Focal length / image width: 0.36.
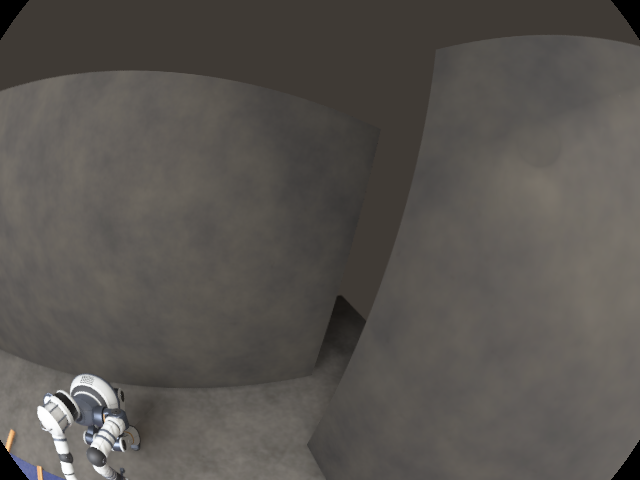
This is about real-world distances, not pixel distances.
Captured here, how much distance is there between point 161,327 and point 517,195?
1819 millimetres

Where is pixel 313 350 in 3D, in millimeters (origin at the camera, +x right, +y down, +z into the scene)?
(-56, 957, 1811)

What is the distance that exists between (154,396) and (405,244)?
2.081 metres

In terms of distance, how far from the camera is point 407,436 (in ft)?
1.851

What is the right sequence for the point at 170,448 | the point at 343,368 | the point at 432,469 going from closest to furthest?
the point at 432,469, the point at 170,448, the point at 343,368

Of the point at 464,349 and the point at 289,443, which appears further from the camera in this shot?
the point at 289,443

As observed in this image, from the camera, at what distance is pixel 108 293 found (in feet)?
3.037

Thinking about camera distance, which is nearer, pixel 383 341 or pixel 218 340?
pixel 383 341

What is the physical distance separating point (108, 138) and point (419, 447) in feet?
6.167

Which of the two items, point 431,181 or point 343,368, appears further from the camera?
point 343,368

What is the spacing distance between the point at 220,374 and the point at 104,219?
4.606ft

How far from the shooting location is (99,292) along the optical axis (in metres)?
0.892

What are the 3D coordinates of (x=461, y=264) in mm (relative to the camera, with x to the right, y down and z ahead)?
(386, 67, 535)

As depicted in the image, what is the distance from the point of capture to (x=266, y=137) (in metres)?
1.084

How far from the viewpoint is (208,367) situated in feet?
4.631

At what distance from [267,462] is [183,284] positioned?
1353 mm

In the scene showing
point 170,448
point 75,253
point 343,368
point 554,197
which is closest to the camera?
point 554,197

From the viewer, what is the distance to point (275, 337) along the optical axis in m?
1.577

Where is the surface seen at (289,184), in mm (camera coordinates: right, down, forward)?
(-170, -309, 1233)

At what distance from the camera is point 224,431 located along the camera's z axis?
1146 mm

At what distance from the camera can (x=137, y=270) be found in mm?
990

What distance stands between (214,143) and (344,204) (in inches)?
33.78

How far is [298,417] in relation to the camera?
1.453m
